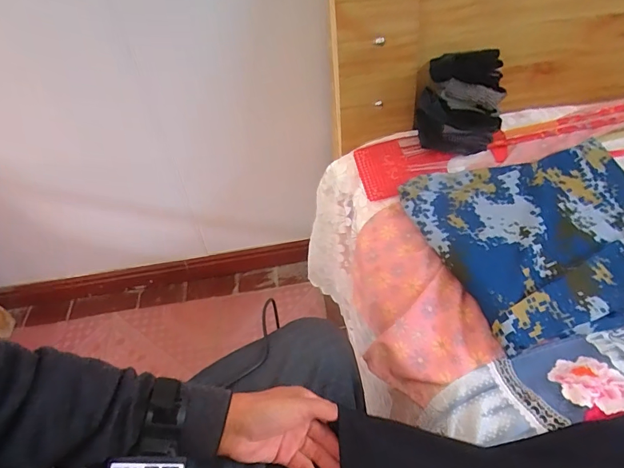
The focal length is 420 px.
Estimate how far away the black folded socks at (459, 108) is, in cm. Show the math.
Endpoints: (459, 52), (459, 154)
True size ≈ 18.6 cm
Apparent size = 154 - 52 = 102 px
Distance = focal length · true size / apparent size = 420 · 18.6 / 102 = 76.6 cm
